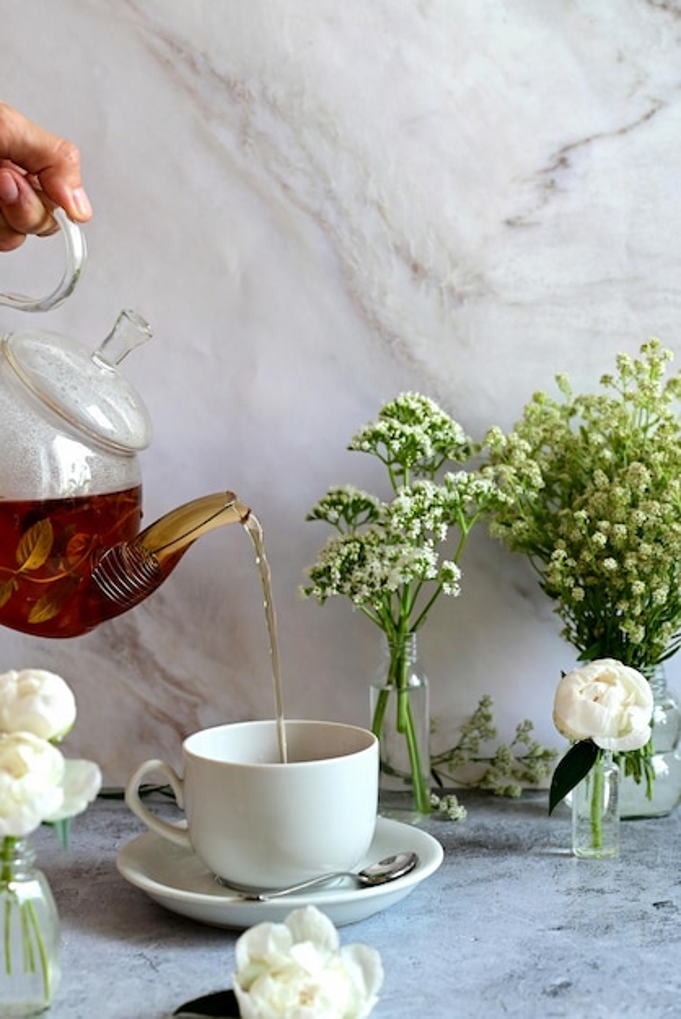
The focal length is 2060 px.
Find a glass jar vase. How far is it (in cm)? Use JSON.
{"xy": [403, 730], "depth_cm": 113.3}
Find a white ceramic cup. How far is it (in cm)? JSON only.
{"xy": [269, 801], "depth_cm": 95.3}
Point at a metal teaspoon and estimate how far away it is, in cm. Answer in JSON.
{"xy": [359, 876], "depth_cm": 98.3}
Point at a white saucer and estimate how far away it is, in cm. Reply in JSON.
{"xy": [237, 912], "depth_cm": 95.1}
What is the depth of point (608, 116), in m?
1.191
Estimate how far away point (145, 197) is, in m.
1.195
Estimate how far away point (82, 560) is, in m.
1.042
